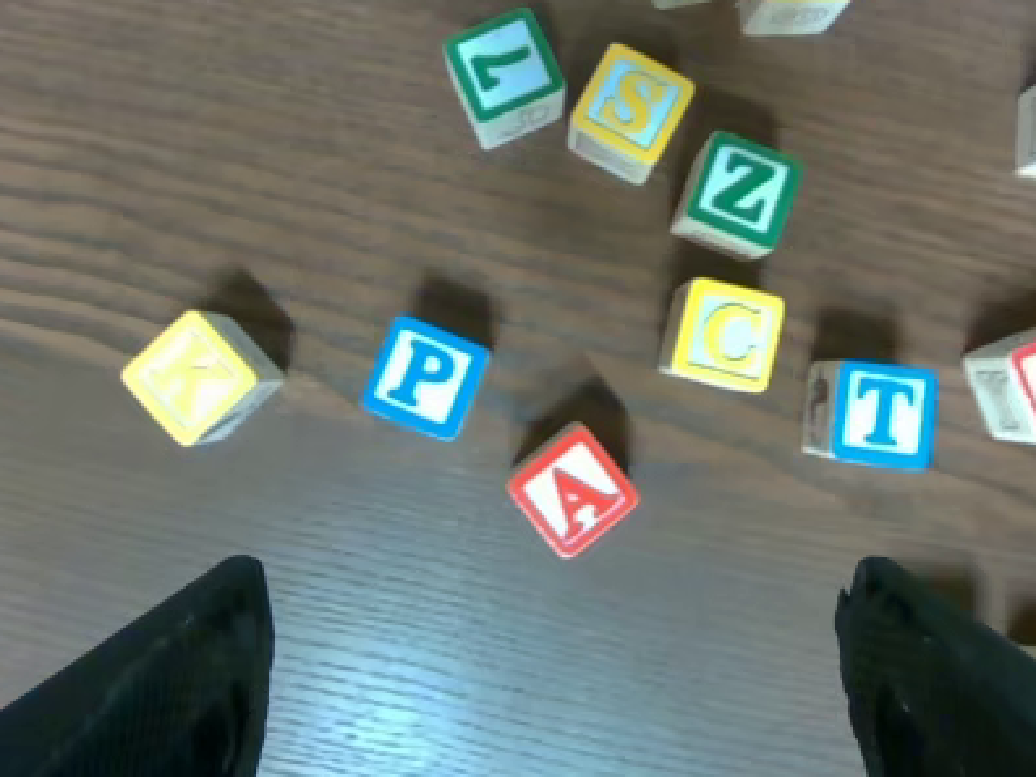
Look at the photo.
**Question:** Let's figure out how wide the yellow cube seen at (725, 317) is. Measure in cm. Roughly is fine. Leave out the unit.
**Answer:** 3

